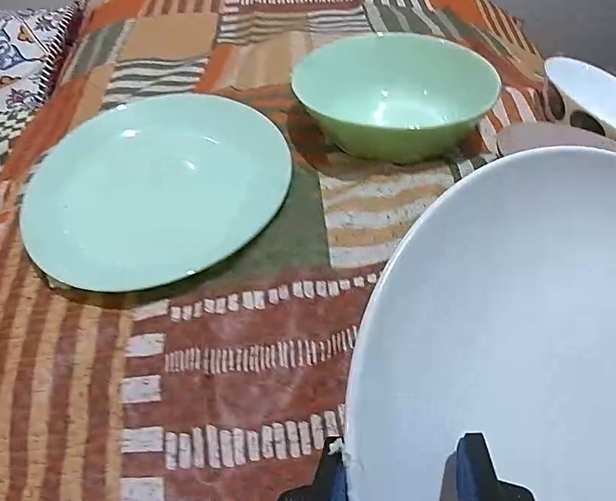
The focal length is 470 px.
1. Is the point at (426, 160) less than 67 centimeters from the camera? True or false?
True.
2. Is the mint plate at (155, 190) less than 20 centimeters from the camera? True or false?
False.
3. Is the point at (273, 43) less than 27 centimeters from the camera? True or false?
False.
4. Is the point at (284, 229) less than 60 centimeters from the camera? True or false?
True.
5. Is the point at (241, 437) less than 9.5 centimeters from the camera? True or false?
False.
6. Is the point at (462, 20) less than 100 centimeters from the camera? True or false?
True.
